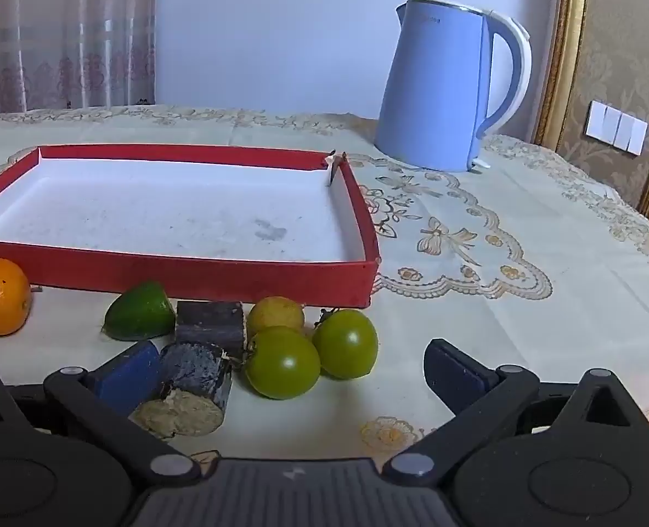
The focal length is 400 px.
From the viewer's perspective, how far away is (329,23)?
1.024m

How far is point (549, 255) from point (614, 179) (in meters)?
0.744

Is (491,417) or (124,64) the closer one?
(491,417)

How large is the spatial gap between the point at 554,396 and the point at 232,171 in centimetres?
35.5

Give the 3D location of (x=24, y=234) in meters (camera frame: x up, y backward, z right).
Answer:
(0.021, -0.265, -0.240)

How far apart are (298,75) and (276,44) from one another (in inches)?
4.70

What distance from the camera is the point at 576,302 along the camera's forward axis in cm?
30.0

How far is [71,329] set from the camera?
20.0 centimetres

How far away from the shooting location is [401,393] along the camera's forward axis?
0.204m

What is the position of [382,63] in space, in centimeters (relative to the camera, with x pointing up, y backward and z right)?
(55.5, -104.3, 17.1)

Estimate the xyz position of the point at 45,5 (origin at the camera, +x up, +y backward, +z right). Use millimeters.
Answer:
(686, -738, -729)

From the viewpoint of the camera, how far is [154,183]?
1.195ft

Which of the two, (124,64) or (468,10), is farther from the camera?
(124,64)

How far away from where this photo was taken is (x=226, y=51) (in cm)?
114.3

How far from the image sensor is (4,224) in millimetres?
273

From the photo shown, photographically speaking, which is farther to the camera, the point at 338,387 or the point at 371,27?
the point at 371,27

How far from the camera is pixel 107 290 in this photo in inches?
8.97

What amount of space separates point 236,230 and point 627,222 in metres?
0.548

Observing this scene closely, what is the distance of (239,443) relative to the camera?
16.4cm

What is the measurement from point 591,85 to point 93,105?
56.69 inches

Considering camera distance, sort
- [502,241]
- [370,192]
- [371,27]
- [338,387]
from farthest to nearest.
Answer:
[371,27]
[370,192]
[502,241]
[338,387]

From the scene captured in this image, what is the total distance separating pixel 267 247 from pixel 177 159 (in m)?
0.149

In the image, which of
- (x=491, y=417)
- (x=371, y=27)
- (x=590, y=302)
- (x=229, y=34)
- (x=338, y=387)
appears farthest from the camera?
(x=229, y=34)
